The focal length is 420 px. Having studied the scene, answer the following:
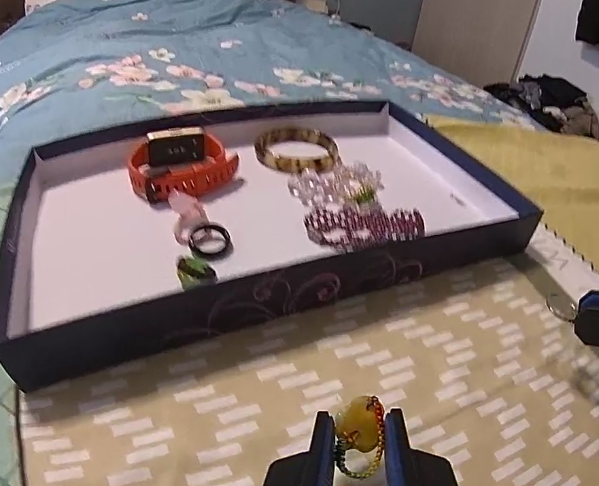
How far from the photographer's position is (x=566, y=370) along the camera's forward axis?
171 millimetres

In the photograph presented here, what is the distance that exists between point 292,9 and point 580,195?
67.19 inches

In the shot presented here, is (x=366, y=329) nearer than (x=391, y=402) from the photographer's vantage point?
No

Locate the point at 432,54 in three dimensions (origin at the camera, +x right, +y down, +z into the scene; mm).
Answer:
(781, -1229, 2374)

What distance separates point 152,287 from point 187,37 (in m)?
1.157

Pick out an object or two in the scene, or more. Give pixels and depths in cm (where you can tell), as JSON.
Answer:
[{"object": "dark blue tray", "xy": [244, 321], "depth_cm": 17.7}, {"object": "yellow bead ring", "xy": [357, 428]}, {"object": "clear bead bracelet", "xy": [336, 185]}, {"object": "orange watch", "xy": [179, 174], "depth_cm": 24.5}, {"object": "black ring", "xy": [211, 240]}, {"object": "purple bead bracelet", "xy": [366, 226]}]

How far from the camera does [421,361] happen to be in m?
0.172

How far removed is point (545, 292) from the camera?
0.713ft

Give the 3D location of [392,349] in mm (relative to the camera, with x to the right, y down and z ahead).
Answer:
(41, 47, 177)

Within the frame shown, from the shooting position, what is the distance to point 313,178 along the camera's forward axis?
27.9 centimetres

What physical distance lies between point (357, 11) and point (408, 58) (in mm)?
1477

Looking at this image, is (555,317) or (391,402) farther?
(555,317)

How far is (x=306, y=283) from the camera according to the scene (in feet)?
0.585

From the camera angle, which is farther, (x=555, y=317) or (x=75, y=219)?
(x=75, y=219)

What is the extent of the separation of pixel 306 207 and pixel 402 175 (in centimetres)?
9.1

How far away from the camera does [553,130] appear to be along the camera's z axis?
1399mm

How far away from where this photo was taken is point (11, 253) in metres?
0.174

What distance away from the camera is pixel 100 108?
0.501 meters
